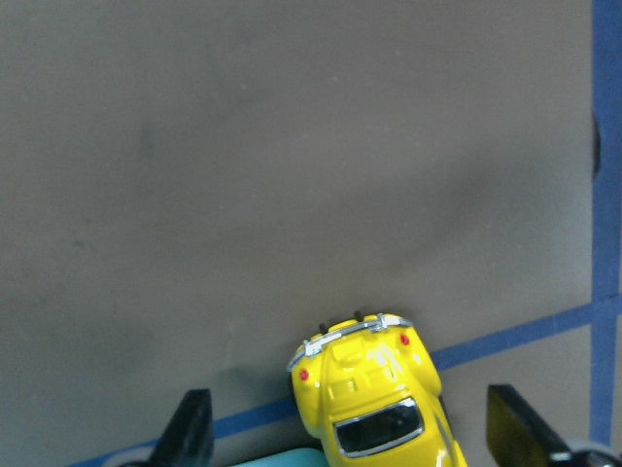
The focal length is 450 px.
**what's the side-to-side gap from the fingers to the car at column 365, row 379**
0.4 centimetres to the right

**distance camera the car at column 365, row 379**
~13.5 centimetres

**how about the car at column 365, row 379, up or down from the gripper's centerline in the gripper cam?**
up

